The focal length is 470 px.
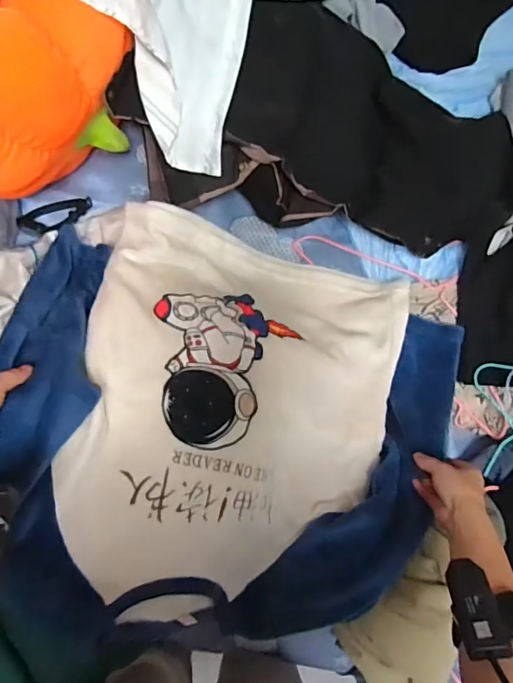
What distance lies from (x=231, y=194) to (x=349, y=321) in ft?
0.95

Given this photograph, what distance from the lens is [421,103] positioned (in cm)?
71.9

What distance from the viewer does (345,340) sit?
71.1cm

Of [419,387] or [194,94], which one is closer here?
[194,94]

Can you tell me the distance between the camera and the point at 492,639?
0.38 m

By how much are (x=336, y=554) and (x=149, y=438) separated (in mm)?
286

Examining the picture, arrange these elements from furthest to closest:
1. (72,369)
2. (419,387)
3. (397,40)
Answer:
(397,40), (419,387), (72,369)

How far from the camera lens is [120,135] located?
0.67 metres

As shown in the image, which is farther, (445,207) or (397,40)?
(397,40)

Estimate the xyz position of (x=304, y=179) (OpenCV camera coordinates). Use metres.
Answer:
(0.069, -0.235, 0.678)

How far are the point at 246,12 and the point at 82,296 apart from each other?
43.8 centimetres

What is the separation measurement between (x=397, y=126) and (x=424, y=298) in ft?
0.88

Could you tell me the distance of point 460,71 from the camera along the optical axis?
840mm

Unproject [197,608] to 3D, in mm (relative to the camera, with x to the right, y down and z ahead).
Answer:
(-76, 341, 607)

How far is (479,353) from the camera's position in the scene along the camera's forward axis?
0.78 meters

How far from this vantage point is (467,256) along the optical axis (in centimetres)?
75.0

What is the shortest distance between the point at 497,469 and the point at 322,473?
0.881 ft

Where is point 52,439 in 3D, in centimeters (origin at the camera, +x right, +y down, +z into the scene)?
(-23.3, 11.1, 52.9)

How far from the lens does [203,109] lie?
0.61m

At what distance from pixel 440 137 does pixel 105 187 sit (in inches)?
20.57

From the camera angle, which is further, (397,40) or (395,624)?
(397,40)

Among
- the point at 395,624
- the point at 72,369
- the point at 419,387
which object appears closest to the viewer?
the point at 72,369

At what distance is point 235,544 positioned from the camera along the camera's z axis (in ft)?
2.01
